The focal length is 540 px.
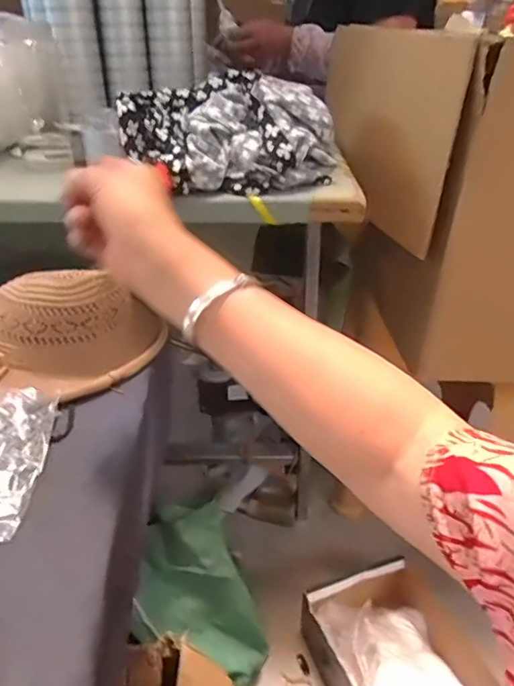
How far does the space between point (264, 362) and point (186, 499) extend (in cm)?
81.3

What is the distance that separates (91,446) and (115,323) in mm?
143

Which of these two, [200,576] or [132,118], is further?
[200,576]

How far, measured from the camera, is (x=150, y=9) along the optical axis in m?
0.752

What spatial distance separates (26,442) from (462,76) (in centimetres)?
53.2

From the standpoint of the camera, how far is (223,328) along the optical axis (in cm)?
34.5

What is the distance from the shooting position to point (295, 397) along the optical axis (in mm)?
340

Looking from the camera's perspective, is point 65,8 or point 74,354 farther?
point 65,8

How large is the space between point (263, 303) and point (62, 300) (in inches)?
11.27

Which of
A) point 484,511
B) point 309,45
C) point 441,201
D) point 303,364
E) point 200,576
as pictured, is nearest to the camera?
point 484,511

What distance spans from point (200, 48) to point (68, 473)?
67.7 cm

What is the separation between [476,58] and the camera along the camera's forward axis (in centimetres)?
48.1

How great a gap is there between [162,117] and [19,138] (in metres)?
0.205

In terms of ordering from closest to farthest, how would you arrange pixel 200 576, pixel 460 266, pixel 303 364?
1. pixel 303 364
2. pixel 460 266
3. pixel 200 576

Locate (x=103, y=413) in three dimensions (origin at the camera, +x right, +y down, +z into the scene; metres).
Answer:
(-0.159, 0.073, 0.555)

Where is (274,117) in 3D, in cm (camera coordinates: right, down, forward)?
(1.9, -24.4, 57.8)

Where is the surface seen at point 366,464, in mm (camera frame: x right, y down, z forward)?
(68, 76, 334)

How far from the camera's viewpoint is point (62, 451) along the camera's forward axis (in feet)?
1.649

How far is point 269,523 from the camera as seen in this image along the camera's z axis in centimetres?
105.5

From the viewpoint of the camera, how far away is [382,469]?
0.326 m

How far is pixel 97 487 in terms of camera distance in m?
0.470

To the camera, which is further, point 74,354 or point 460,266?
point 460,266

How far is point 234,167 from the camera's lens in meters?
0.576
